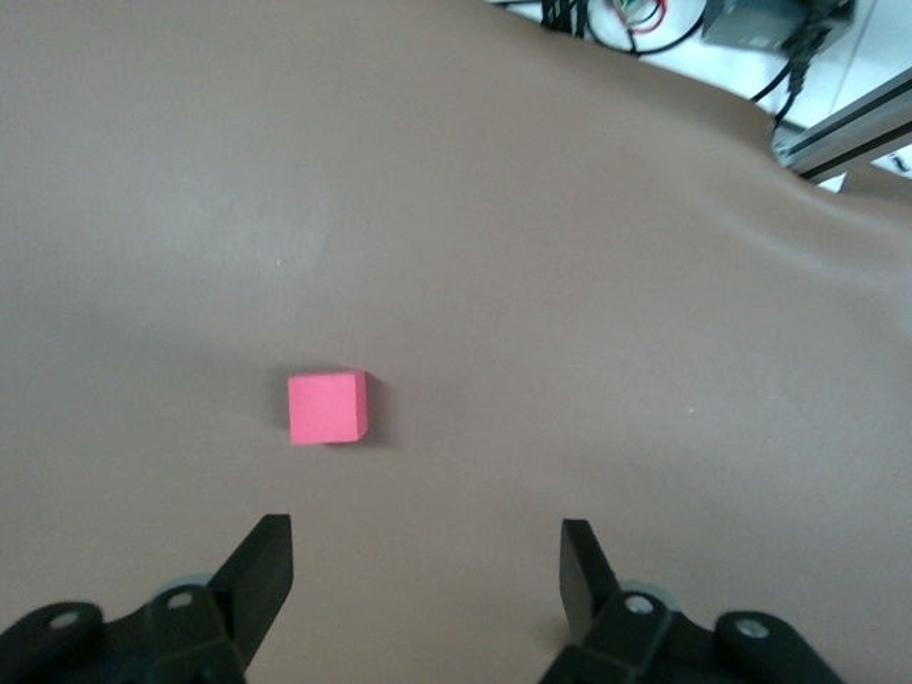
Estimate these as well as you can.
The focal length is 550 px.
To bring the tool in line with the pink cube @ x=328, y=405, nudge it left.
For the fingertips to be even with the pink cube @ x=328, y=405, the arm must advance 0.32 m.
